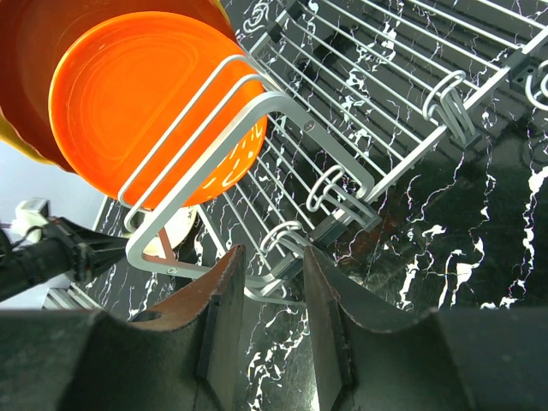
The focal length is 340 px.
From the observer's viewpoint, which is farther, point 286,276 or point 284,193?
point 284,193

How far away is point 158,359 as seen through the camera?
0.05 m

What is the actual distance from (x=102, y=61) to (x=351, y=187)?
0.956 feet

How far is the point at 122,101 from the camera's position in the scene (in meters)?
0.23

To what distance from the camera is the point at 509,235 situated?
1.019ft

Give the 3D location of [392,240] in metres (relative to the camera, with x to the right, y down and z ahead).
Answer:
(0.127, 0.034, 0.368)

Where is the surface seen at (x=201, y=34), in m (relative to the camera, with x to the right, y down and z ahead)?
(-0.049, -0.114, 0.217)

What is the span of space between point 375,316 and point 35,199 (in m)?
0.63

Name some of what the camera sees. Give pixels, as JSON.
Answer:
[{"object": "silver wire dish rack", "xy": [317, 137]}]

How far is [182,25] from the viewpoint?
0.686ft

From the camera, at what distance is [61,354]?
1.23 inches

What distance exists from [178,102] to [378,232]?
252 millimetres

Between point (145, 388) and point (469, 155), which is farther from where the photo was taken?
point (469, 155)

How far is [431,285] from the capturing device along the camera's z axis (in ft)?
1.10

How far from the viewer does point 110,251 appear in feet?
1.71

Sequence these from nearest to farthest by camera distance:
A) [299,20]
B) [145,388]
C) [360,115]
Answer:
[145,388] → [360,115] → [299,20]

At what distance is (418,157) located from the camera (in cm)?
31.1

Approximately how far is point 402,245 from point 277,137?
0.24 m
